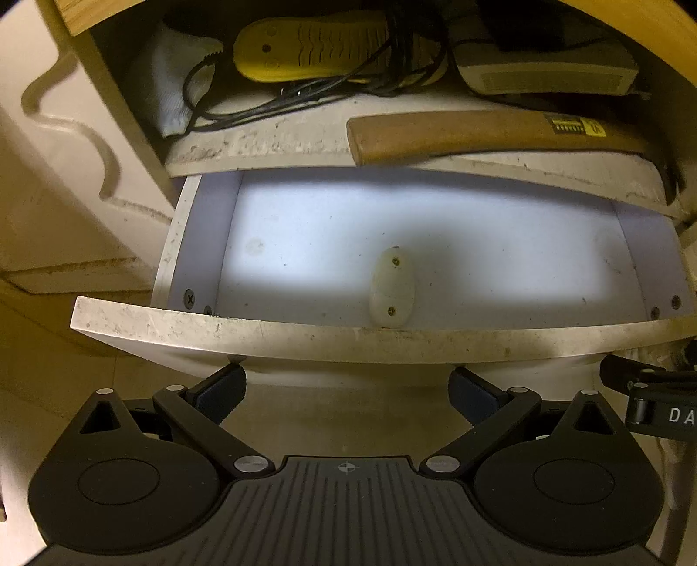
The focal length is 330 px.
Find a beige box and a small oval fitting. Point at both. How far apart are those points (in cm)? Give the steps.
Beige box: at (544, 72), depth: about 16.0 cm
Small oval fitting: at (390, 287), depth: about 21.7 cm
Gap in the image plane: about 19.3 cm
Depth gap = 21.7 - 16.0 = 5.7 cm
Total distance = sqrt(gap in the image plane^2 + depth gap^2) = sqrt(19.3^2 + 5.7^2) = 20.1 cm
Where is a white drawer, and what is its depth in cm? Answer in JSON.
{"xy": [304, 337], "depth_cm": 12.5}
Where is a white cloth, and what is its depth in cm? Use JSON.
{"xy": [170, 91], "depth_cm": 15.9}
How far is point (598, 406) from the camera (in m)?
0.071
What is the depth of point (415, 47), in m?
0.166
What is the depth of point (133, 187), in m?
0.174
